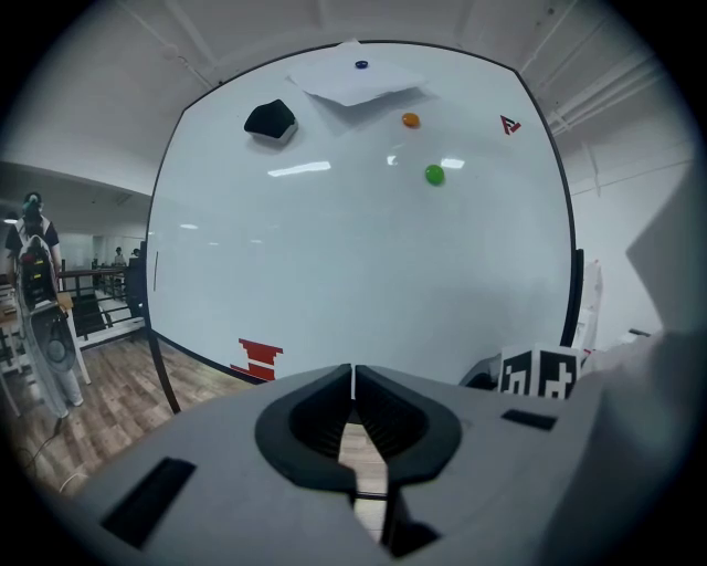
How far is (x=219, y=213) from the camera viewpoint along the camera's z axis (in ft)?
0.925

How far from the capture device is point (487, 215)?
219mm

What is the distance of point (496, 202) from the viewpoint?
214mm

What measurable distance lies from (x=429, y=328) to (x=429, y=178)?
0.777ft

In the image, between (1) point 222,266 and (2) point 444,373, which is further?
(1) point 222,266

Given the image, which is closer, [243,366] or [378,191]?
[378,191]

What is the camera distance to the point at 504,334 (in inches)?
9.01

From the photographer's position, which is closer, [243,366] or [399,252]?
[399,252]

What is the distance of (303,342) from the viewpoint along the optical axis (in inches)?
10.88

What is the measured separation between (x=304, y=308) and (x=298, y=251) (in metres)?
0.096

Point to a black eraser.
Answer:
(271,118)

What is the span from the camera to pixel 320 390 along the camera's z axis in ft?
0.237

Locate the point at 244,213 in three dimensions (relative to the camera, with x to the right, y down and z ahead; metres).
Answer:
(-0.208, -0.132, 0.273)

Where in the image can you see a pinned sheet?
(354, 81)

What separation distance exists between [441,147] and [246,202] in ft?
1.201

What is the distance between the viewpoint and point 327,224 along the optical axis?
0.254 metres

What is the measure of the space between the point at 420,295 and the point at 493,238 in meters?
0.158

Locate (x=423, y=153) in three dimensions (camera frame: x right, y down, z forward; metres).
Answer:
(0.116, -0.216, 0.224)

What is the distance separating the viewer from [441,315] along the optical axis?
0.795 feet
